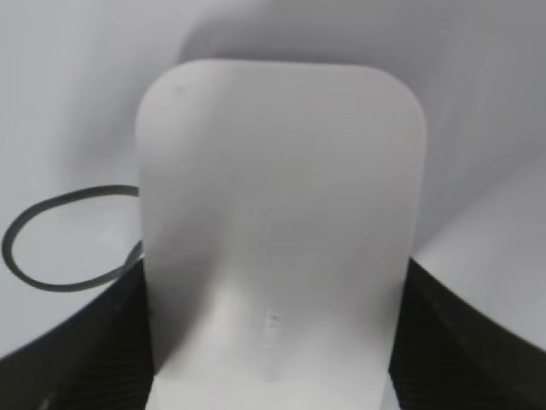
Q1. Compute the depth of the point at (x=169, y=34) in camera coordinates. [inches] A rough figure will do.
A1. 4

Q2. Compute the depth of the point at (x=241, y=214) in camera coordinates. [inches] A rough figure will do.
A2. 4

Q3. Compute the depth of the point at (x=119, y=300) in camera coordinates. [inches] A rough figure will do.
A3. 4

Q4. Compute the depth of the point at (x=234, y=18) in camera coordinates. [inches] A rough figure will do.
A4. 4

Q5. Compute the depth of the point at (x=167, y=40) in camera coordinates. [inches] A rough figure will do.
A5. 4

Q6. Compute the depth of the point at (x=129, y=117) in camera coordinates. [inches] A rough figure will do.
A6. 5

